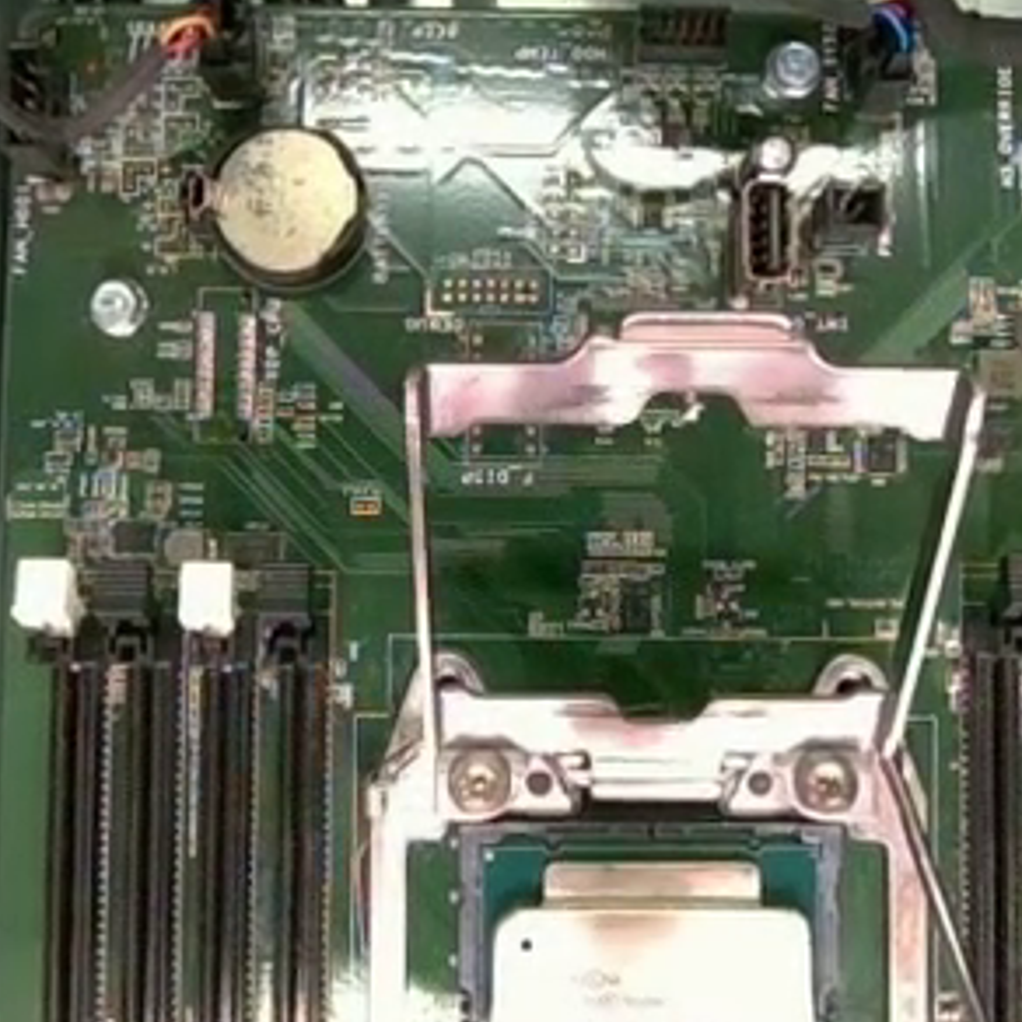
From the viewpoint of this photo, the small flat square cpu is 18 cm away.
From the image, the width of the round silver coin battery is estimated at 2 cm.
